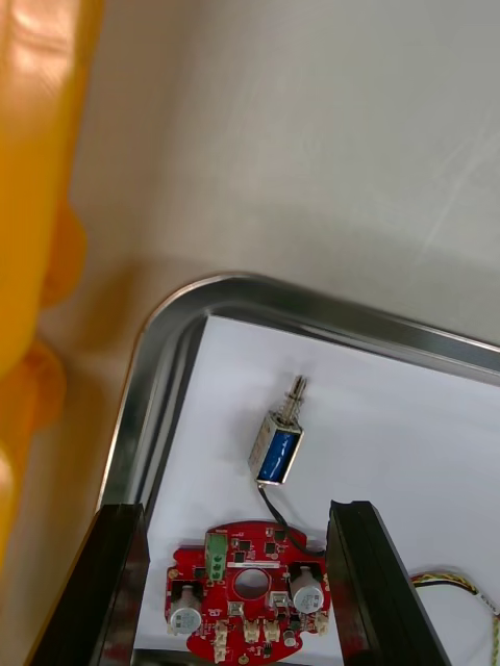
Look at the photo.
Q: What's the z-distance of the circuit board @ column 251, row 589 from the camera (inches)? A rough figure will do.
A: Roughly 9 inches
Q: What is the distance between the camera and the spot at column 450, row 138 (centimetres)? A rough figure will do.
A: Roughly 16 centimetres
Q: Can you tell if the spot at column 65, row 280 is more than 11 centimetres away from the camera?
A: Yes
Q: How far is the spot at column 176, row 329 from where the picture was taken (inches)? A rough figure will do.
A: Roughly 6 inches
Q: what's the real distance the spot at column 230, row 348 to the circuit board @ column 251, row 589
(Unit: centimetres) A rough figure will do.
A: Roughly 14 centimetres
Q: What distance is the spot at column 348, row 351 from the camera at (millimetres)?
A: Roughly 187 millimetres
